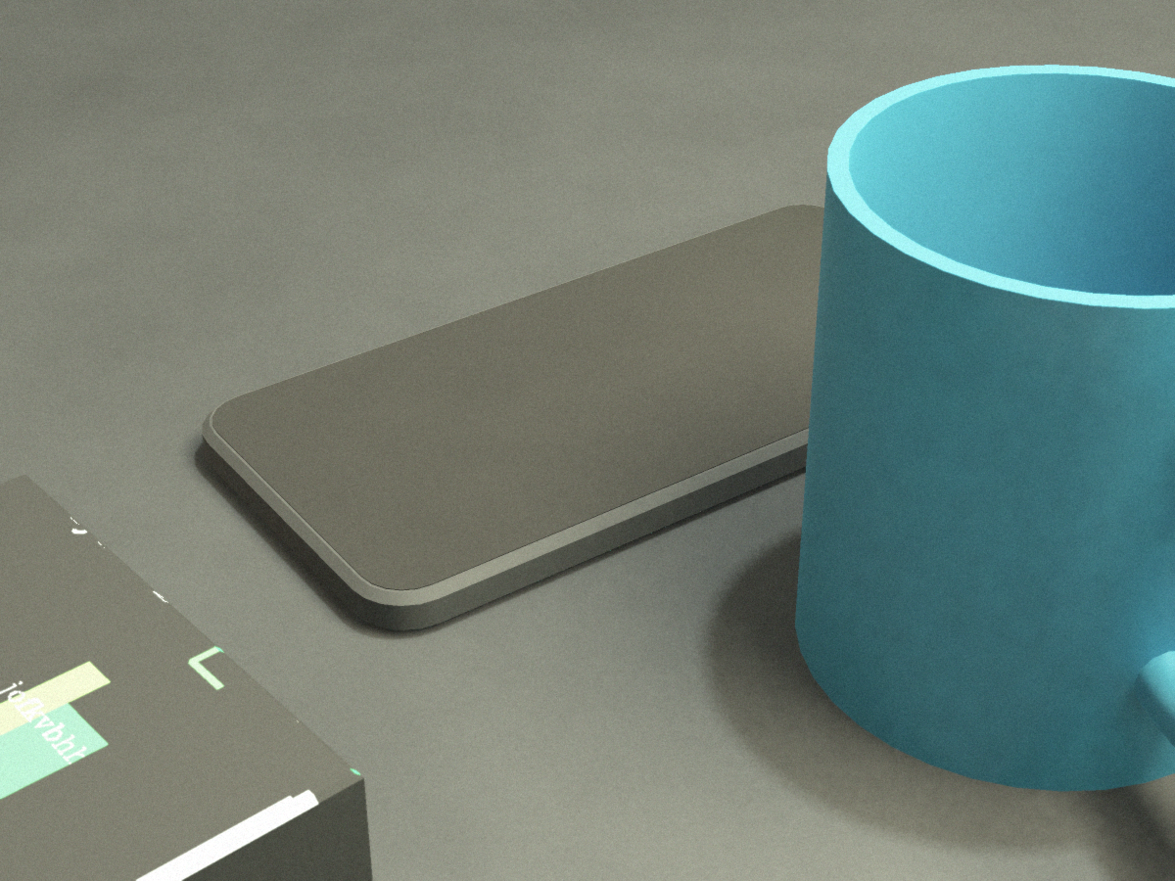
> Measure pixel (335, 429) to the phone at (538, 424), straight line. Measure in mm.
36
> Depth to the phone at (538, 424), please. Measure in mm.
370
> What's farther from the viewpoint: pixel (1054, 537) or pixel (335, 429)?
pixel (335, 429)
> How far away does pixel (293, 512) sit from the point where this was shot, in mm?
348
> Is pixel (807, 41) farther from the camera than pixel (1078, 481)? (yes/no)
Yes
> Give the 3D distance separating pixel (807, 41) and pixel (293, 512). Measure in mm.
243
